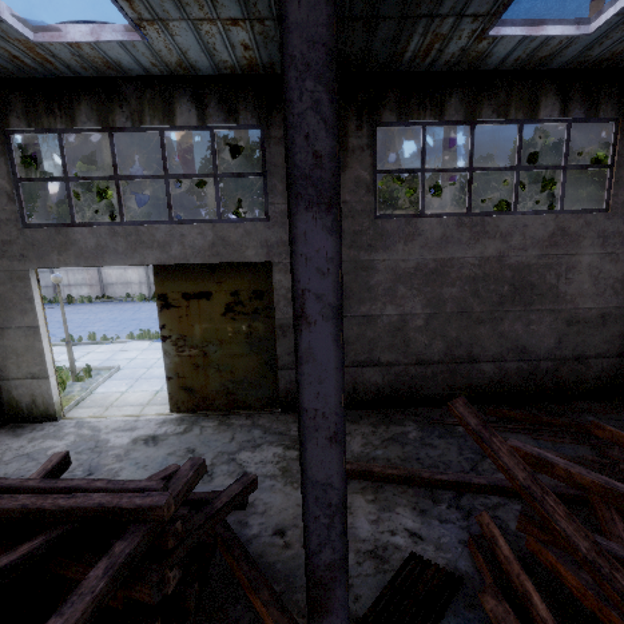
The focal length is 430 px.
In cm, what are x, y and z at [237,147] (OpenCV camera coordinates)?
(-454, -1017, 2667)

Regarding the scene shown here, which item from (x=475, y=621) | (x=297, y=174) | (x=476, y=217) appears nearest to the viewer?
(x=297, y=174)

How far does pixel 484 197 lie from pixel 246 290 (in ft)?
77.1

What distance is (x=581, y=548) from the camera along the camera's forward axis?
4.33 m

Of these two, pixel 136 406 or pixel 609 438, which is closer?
pixel 609 438

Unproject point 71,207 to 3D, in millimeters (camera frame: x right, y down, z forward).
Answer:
(-5406, -2363, 9957)

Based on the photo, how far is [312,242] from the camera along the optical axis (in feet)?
6.71

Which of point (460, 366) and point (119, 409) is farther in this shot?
point (119, 409)

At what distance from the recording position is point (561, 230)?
32.3 feet

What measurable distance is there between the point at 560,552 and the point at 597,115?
9.03 meters

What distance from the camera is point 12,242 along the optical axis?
10100mm

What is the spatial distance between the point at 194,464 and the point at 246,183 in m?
23.7

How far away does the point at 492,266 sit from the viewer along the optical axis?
396 inches

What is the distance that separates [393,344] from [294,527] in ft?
16.5

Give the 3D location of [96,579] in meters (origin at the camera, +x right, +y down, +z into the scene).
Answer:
(-2.03, 2.53, 4.17)

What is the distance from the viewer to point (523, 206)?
95.5 feet

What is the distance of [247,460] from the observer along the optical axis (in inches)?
355

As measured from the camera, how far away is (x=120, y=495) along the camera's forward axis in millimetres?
5033

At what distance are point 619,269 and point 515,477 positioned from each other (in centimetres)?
772

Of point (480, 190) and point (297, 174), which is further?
point (480, 190)

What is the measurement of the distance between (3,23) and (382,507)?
33.5 ft

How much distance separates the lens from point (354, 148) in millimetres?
9502

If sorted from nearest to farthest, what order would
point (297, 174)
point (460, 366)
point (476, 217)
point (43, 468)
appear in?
point (297, 174)
point (43, 468)
point (476, 217)
point (460, 366)
